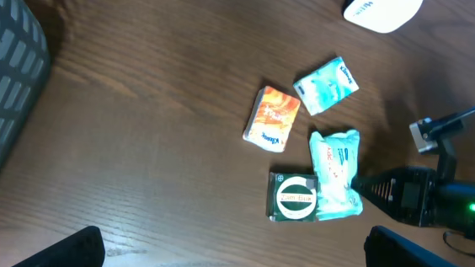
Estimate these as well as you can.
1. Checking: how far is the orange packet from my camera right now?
0.349 m
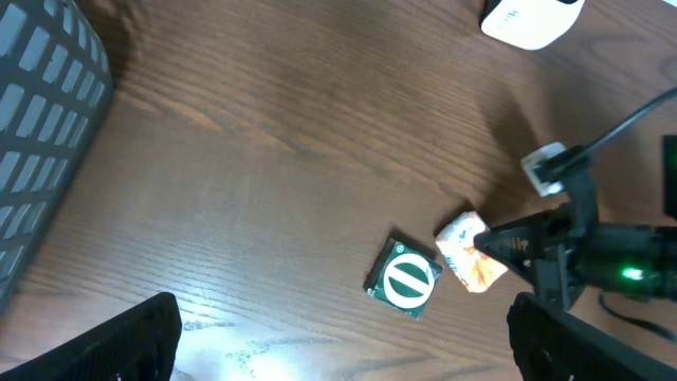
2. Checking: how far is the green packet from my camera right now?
0.354 m
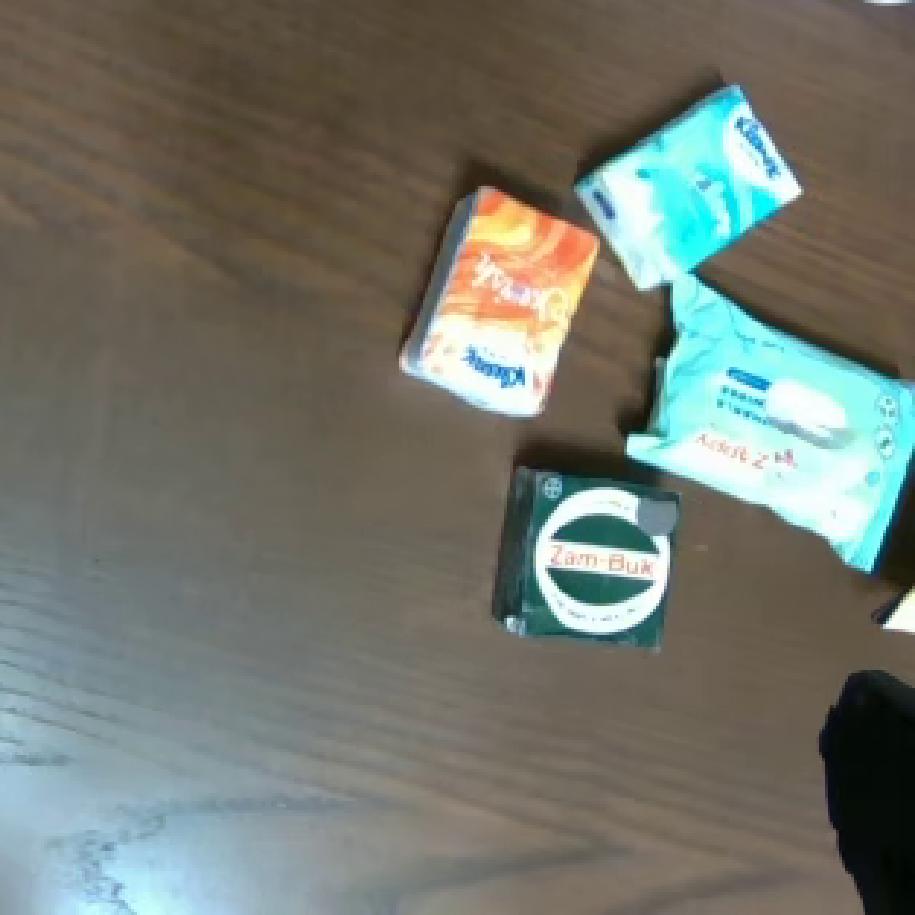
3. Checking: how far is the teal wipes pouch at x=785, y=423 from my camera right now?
0.370 m
